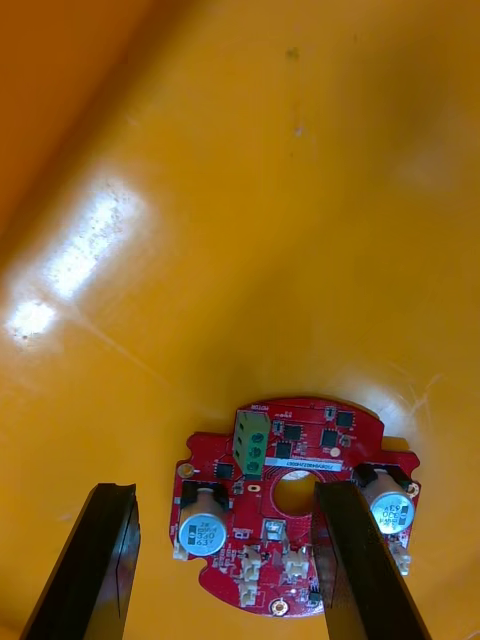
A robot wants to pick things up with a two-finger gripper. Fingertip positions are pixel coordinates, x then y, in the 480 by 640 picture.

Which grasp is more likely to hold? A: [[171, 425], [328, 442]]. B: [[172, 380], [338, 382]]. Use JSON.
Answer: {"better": "A", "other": "misses"}

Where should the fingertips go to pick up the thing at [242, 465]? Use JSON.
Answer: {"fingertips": [[205, 435], [294, 443]]}

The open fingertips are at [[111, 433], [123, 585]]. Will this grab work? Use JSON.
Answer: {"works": false, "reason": "misses"}

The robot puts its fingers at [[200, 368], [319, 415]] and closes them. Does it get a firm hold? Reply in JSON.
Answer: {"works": false, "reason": "misses"}

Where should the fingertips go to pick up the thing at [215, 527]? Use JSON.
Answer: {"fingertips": [[149, 507], [260, 510]]}

